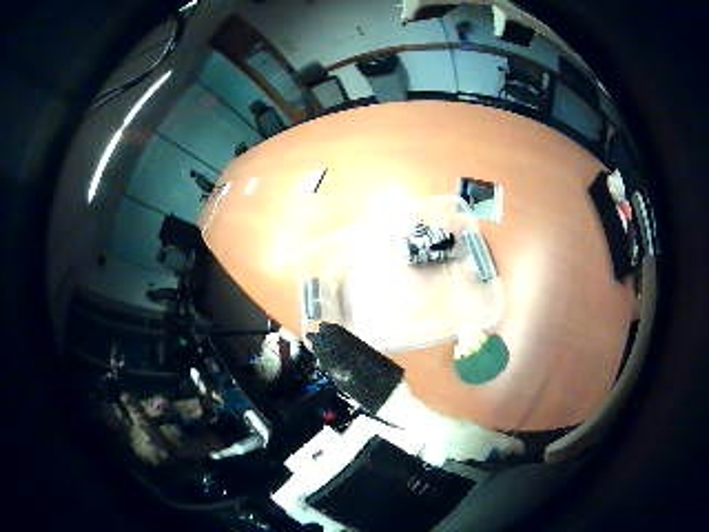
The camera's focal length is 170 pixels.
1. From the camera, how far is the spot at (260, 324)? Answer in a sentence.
The spot at (260, 324) has a depth from the camera of 70.5 inches.
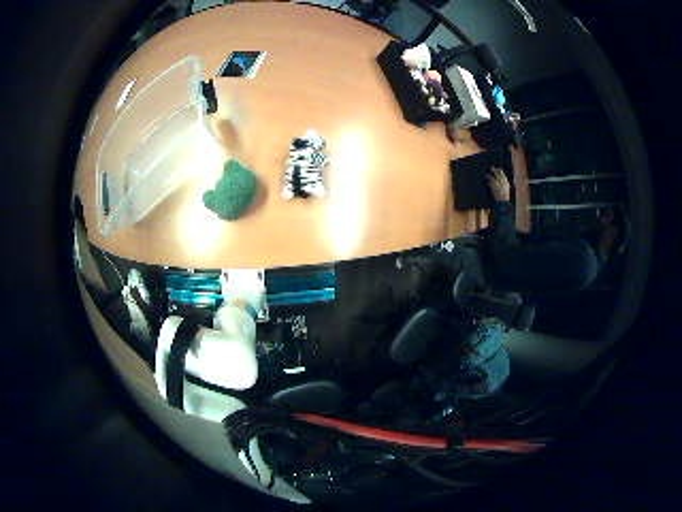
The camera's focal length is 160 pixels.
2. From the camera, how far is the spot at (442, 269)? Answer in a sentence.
The spot at (442, 269) has a depth from the camera of 75.0 inches.
